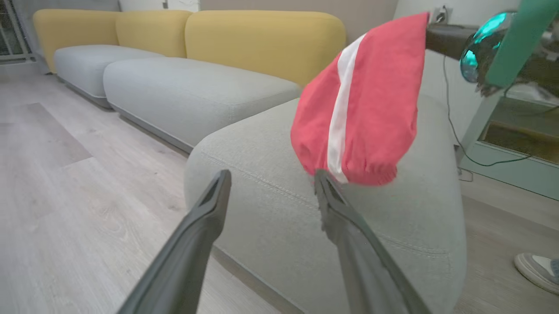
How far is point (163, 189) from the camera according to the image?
84.3 cm

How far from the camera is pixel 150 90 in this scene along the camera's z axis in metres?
1.017

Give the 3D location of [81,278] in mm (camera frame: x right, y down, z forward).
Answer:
(-506, 336, 520)

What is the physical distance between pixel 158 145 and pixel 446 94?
5.286ft

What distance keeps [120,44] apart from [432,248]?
306.9 centimetres

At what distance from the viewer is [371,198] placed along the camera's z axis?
0.345 metres

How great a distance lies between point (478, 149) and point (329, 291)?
1331mm

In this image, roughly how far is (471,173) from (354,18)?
3.601ft

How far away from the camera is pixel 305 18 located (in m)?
1.090

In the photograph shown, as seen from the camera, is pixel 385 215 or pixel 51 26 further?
pixel 51 26

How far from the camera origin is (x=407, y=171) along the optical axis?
398mm

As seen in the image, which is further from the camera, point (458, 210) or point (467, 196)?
point (467, 196)

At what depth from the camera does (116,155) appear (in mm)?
1030

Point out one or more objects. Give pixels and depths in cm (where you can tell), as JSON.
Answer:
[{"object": "seat", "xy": [262, 139], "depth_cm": 48.7}, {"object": "pale shoe", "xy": [537, 271]}]

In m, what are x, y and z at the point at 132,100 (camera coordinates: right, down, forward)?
(-0.798, -0.267, 1.153)

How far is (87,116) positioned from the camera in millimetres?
1411

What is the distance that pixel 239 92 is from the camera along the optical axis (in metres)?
0.846

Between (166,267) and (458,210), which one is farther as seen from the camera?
(458,210)
